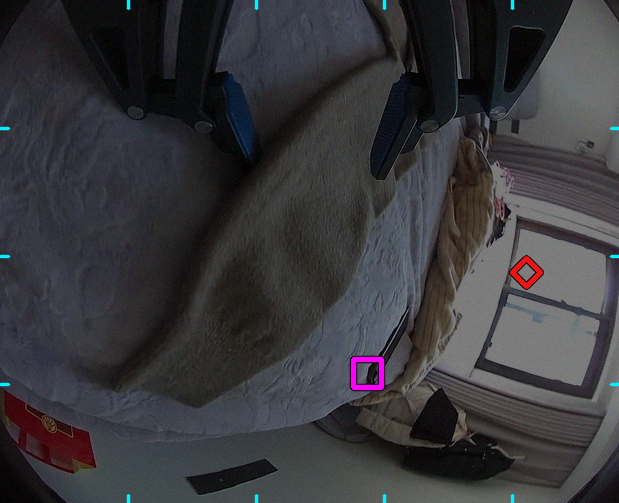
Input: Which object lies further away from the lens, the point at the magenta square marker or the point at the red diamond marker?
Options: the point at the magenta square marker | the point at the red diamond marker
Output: the point at the red diamond marker
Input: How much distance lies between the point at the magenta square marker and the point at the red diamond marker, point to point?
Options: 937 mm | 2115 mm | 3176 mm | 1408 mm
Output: 2115 mm
